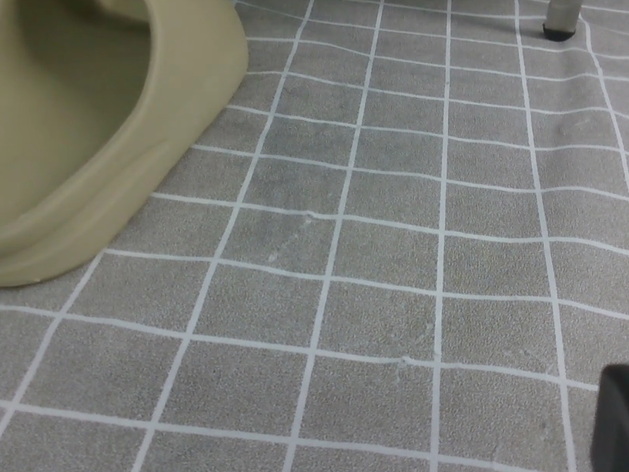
- Which one is closer to the lens, point (47, 231) or point (616, 435), in this image?
- Point (616, 435)
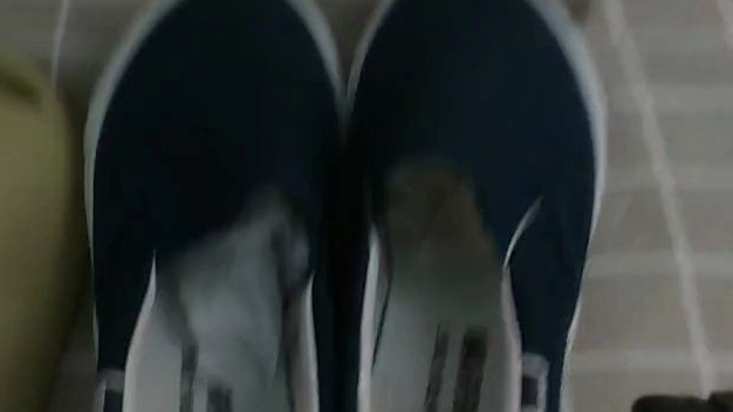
- Which one is closer to the lens, point (676, 38) or point (219, 46), in this image?
- Point (219, 46)
